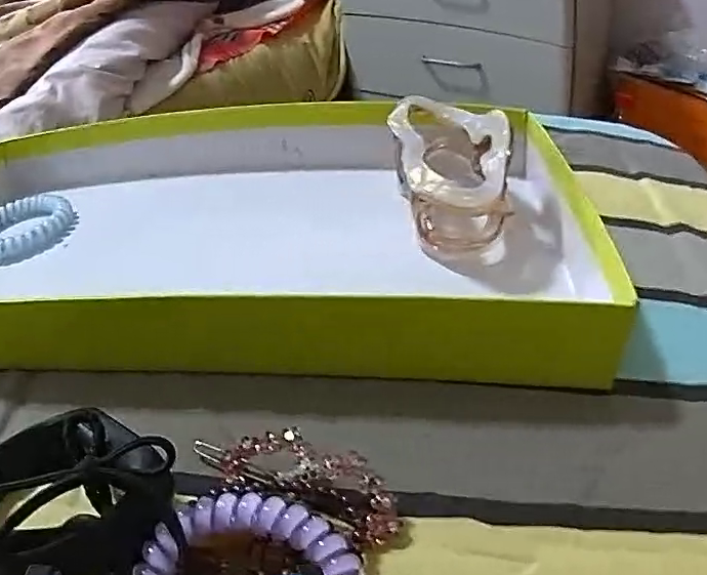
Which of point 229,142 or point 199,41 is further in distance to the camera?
point 199,41

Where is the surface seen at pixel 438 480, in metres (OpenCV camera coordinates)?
(0.024, 0.050, 0.164)

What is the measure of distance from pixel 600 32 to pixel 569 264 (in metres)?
0.997

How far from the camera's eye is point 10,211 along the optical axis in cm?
28.5

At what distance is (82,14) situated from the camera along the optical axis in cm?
78.5

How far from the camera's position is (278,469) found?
153 mm

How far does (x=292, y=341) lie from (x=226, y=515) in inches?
2.56

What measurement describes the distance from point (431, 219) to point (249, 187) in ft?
0.331

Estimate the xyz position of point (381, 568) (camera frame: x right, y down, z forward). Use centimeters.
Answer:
(0.9, 6.6, 14.2)

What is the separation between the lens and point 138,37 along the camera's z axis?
2.590 ft

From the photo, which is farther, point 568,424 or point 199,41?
point 199,41

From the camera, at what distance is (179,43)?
2.888 ft

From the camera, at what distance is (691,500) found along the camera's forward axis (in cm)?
15.8

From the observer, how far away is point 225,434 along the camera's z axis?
175mm

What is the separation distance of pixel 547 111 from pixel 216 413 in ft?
2.899

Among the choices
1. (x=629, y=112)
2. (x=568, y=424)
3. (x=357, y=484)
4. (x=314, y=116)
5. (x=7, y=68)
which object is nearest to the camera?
(x=357, y=484)

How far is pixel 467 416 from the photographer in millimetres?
182

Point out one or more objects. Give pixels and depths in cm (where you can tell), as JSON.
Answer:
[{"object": "black band", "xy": [61, 518]}, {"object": "blue coil hair tie", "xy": [19, 228]}, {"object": "sparkly pink clip", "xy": [307, 476], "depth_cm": 15.1}, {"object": "drawers", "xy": [461, 13], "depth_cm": 90.6}]
